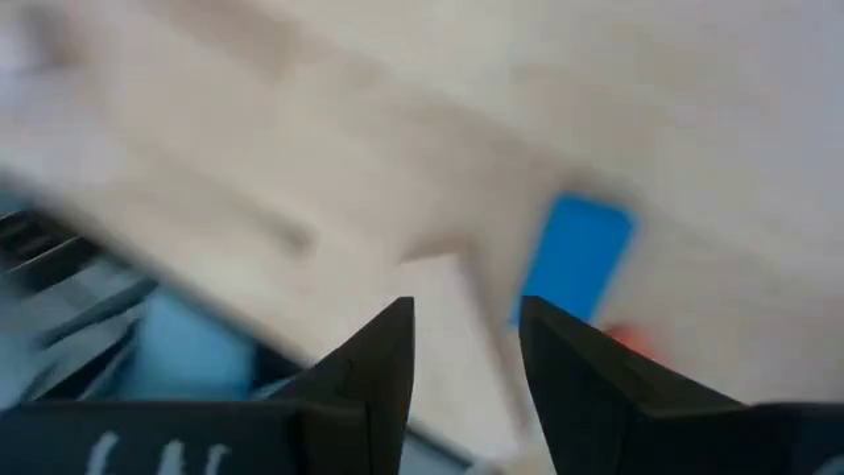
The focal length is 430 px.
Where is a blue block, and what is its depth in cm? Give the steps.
Pixel: (576, 257)
Opposite edges: (540, 238), (615, 270)
Size in the image = sqrt((615 - 540)^2 + (270 - 238)^2) = 82 px
Physical size: about 2.9 cm
Depth = focal length * physical size / size in the image = 430 * 2.9 / 82 = 15.2 cm
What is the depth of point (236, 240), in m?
0.24
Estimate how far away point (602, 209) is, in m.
0.15
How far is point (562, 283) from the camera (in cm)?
16.5
